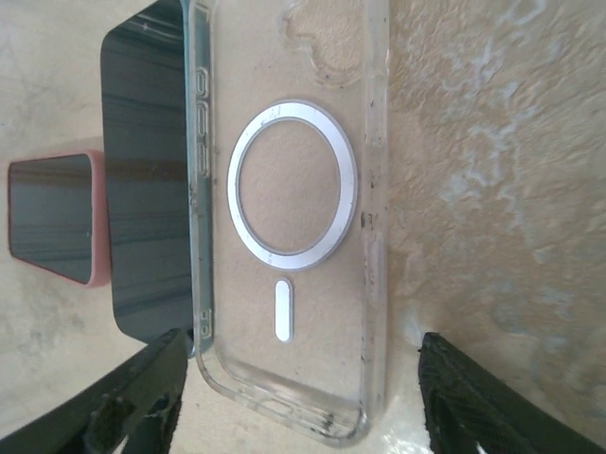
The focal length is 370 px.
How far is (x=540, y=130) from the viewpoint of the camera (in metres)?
0.082

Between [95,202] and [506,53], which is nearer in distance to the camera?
[506,53]

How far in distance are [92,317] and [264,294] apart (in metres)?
0.145

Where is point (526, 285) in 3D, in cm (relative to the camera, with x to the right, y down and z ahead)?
(5.1, 1.4, 8.4)

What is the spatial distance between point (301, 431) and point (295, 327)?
0.117 feet

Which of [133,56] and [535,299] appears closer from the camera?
[535,299]

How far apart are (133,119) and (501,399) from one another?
171 millimetres

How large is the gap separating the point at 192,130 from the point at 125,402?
102 mm

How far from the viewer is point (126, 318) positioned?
7.19 inches

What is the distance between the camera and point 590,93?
7.6cm

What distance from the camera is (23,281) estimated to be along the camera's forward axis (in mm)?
295

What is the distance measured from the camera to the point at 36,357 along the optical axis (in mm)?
283

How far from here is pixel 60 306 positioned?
250mm

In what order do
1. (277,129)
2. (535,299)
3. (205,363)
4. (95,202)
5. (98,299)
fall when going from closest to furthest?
1. (535,299)
2. (277,129)
3. (205,363)
4. (95,202)
5. (98,299)

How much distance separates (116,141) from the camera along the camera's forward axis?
0.178 m

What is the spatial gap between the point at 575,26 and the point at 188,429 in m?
0.192

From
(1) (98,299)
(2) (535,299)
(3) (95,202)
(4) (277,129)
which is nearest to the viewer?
(2) (535,299)

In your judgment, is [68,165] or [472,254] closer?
[472,254]

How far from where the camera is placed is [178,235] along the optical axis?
0.153m

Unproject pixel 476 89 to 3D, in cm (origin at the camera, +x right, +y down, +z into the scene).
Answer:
(4.2, -3.3, 8.9)

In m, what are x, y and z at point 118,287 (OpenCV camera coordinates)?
(-0.091, 0.031, 0.186)

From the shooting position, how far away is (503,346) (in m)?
0.087

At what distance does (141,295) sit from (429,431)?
5.35 inches
